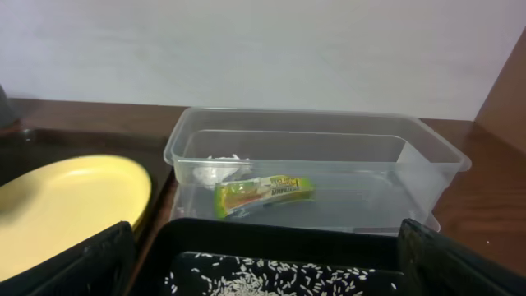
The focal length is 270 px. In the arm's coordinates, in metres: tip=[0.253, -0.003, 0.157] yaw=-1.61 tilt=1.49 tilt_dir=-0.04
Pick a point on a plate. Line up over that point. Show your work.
Plate: at (85, 192)
Where the gripper would land: below the image
Error right in the image ~ -0.223 m
Error up in the image ~ 0.202 m
Image right, in the arm's axes = (cos(yaw), sin(yaw)) = (cos(-1.61), sin(-1.61)) = (-0.039, -0.999)
Image up, in the arm's axes = (-sin(yaw), cos(yaw)) = (0.999, -0.039)
Move = error right * image right + error up * image up = -0.223 * (-0.039, -0.999) + 0.202 * (0.999, -0.039) = (0.210, 0.215) m
Target = tip + move = (0.253, -0.003) + (0.210, 0.215) = (0.463, 0.212) m
Distance to move = sqrt(0.210**2 + 0.215**2) = 0.301 m
Already lined up (within 0.02 m)? 0.301 >= 0.02, so no
